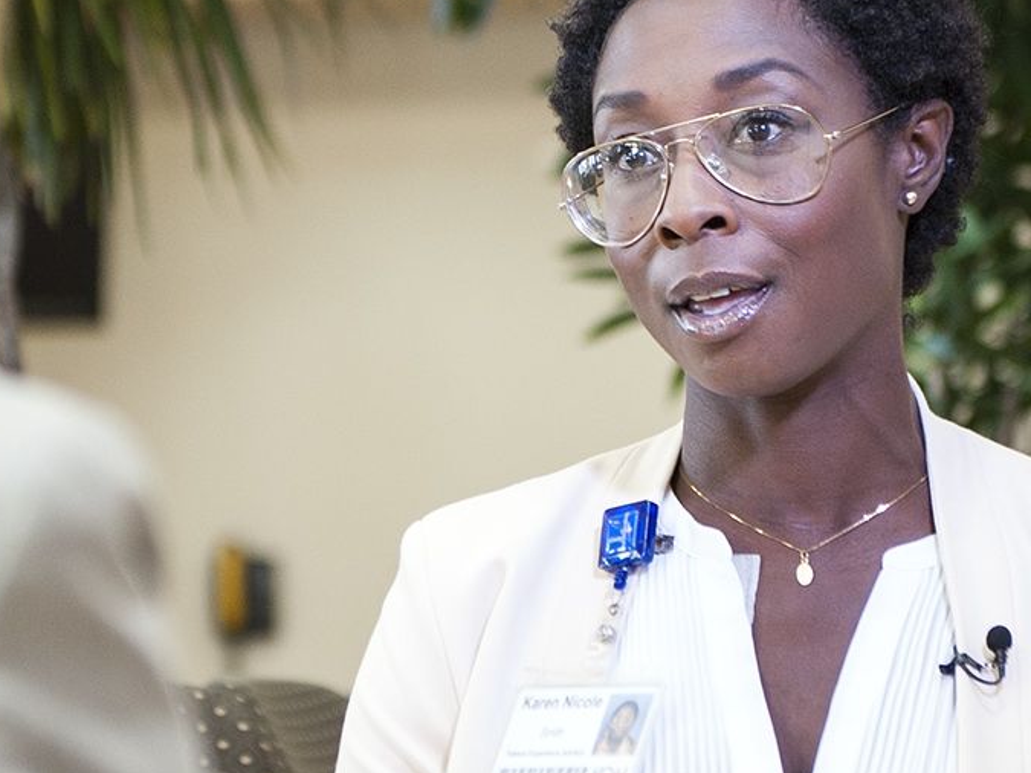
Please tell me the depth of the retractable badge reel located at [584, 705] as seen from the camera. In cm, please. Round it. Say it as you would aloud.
One hundred ninety-four centimetres
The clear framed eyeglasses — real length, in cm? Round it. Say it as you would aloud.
Seventeen centimetres
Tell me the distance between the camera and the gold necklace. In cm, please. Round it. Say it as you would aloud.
One hundred ninety-nine centimetres
